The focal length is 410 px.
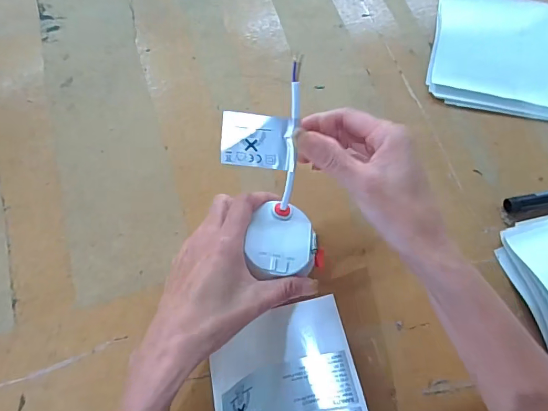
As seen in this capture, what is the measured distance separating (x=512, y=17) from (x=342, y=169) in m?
0.326

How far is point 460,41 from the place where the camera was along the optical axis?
43.9 cm

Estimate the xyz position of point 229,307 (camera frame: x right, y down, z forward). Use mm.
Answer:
(-31, 68, 280)

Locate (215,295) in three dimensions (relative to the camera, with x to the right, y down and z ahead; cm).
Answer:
(-4.0, 6.0, 27.9)

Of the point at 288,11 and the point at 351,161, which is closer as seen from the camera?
the point at 351,161

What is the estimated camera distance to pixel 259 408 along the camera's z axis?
1.088 feet

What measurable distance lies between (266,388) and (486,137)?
32.0cm

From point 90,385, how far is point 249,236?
0.603 feet

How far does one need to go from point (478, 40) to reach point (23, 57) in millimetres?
483

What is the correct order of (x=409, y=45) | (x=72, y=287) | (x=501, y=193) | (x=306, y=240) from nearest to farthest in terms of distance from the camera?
(x=306, y=240) < (x=72, y=287) < (x=501, y=193) < (x=409, y=45)

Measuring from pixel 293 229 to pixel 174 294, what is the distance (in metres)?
0.103

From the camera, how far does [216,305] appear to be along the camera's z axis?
0.278 metres

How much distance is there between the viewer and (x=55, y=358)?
0.350 m

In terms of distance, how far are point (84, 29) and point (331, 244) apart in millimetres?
351

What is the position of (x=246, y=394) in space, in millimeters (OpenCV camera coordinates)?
(-22, 147, 326)

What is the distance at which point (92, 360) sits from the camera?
348mm

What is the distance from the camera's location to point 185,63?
435 mm

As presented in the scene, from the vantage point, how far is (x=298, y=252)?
322 millimetres

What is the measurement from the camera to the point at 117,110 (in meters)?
0.415

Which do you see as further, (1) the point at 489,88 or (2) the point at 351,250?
(1) the point at 489,88

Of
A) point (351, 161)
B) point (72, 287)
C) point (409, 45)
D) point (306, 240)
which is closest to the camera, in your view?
point (351, 161)

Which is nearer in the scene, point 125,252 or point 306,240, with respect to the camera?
point 306,240

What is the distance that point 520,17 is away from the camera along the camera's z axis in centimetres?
45.3
